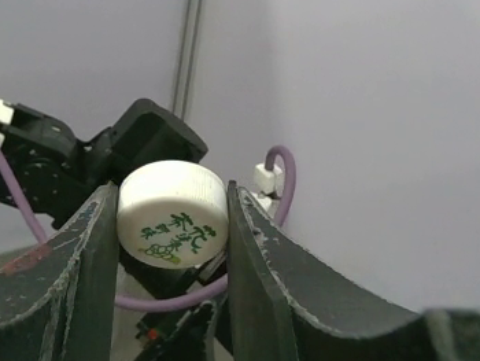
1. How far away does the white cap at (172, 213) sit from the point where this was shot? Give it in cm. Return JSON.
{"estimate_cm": 12.9}
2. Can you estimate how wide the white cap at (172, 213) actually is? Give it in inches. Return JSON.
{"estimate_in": 1.0}
